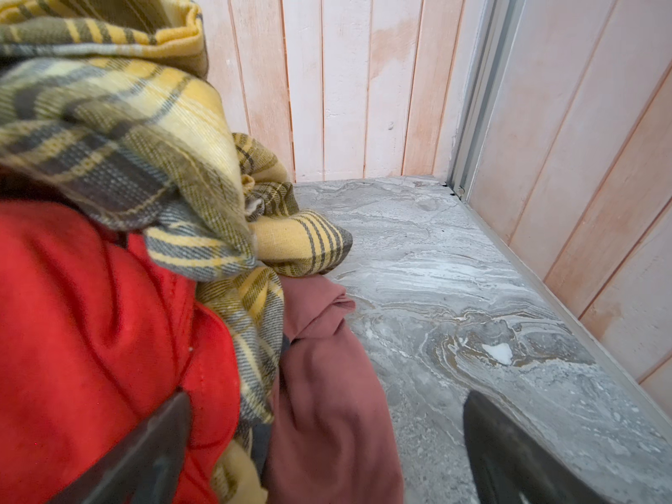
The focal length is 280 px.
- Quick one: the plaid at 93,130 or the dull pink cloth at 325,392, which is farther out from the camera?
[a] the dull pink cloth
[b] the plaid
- a
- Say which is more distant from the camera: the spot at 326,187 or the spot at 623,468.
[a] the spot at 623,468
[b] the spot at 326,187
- b
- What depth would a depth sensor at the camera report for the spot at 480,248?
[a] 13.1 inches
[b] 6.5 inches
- a
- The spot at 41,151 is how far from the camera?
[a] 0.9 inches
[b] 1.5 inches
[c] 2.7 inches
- c
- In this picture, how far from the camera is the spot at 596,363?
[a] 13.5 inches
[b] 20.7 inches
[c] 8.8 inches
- c
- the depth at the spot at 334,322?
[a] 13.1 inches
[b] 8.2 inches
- b
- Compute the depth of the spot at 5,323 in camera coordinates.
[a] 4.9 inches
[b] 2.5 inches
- b
